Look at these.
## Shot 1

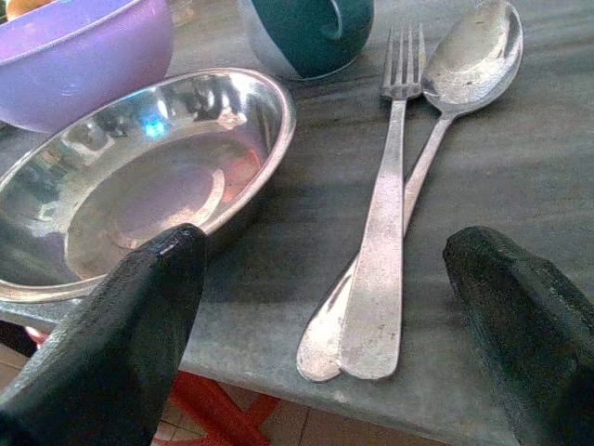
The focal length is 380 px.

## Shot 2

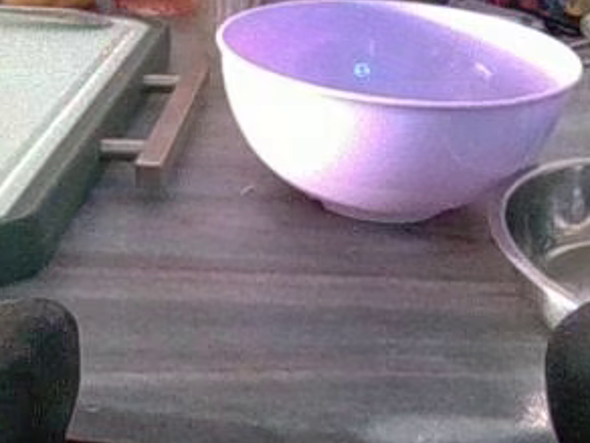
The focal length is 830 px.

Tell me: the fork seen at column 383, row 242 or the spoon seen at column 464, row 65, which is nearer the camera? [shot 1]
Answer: the fork
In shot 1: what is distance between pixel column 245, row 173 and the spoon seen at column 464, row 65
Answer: 11.2 centimetres
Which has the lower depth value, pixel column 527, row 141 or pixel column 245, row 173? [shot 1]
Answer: pixel column 527, row 141
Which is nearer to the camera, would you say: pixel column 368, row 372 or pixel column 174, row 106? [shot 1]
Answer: pixel column 368, row 372
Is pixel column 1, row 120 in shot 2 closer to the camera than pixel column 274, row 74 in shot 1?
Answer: no
